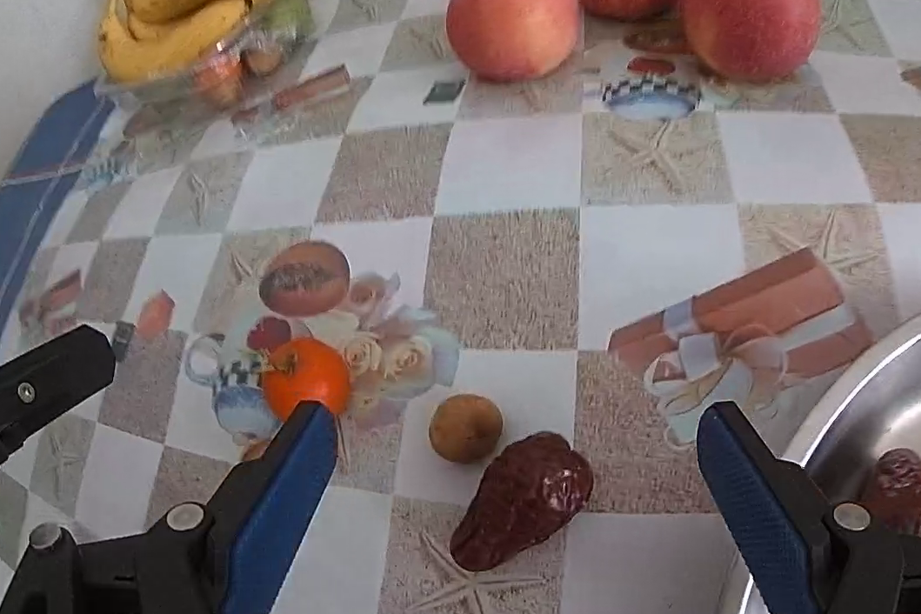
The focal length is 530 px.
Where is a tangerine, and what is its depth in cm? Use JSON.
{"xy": [306, 375], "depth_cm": 18.7}
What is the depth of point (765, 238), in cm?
19.9
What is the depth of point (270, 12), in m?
0.32
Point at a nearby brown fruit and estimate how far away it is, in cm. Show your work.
Location: (464, 427)
Opposite edges: (449, 461), (482, 395)
Span in pixels = sqrt((482 - 449)**2 + (461 - 395)**2) = 74 px
Physical span ~ 2.6 cm
Depth = focal length * physical span / span in pixels = 530 * 2.6 / 74 = 18.6 cm
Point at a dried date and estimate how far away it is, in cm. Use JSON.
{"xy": [521, 499], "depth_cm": 14.9}
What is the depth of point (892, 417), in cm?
15.2
